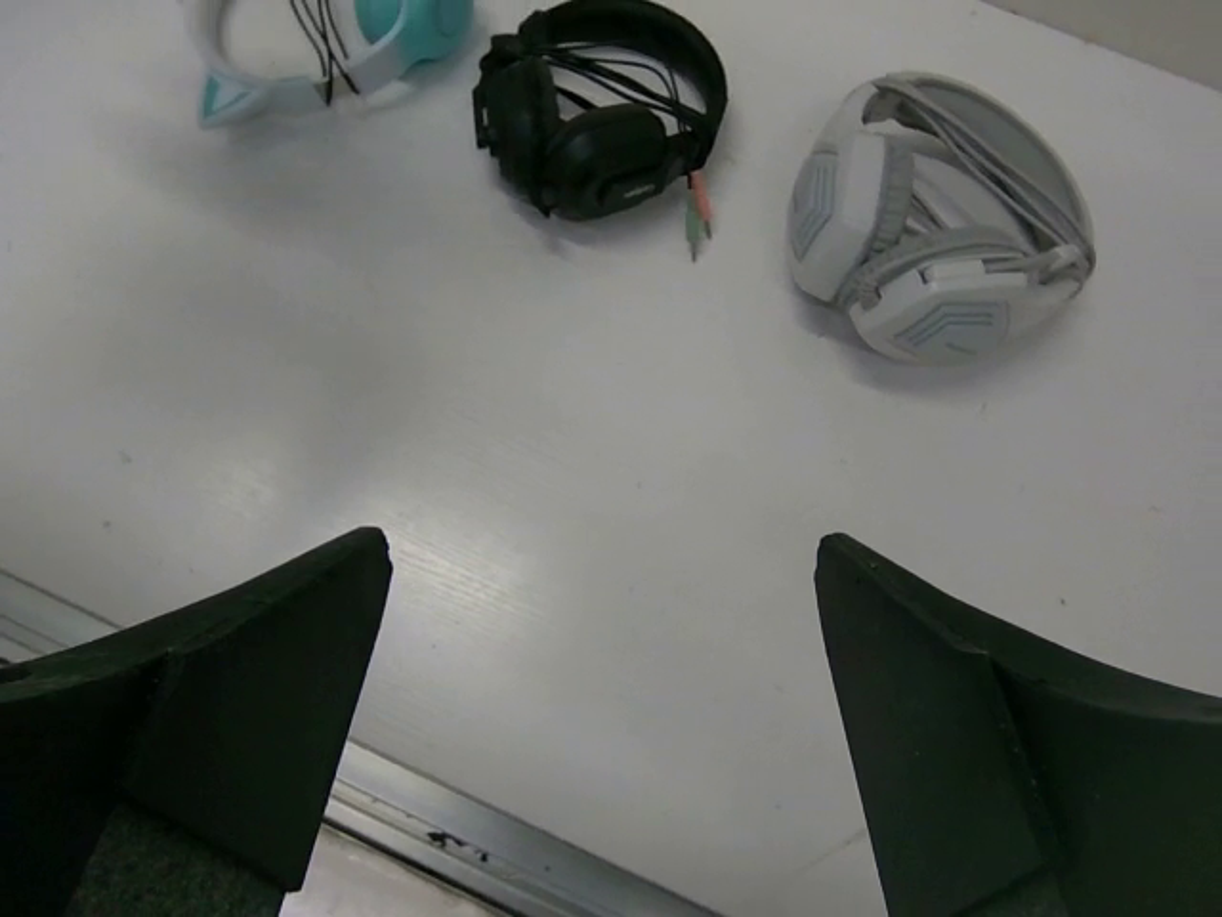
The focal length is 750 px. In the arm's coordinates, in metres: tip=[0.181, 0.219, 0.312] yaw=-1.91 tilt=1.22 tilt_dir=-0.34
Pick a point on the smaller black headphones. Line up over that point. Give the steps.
Smaller black headphones: at (587, 167)
Spot straight below the gripper: (616, 664)
Error right in the image ≈ -0.020 m
Error up in the image ≈ 0.287 m
Image right, in the arm's axes = (cos(yaw), sin(yaw)) = (cos(-1.91), sin(-1.91)) = (-0.333, -0.943)
Image up, in the arm's axes = (-sin(yaw), cos(yaw)) = (0.943, -0.333)
Move = error right × image right + error up × image up = -0.020 × (-0.333, -0.943) + 0.287 × (0.943, -0.333) = (0.277, -0.077) m
Target = tip + move = (0.181, 0.219) + (0.277, -0.077) = (0.458, 0.142) m
Length of the move = √(0.277² + (-0.077)²) = 0.288 m
Lined up to begin with (within 0.02 m)? 0.288 ≥ 0.02, so no
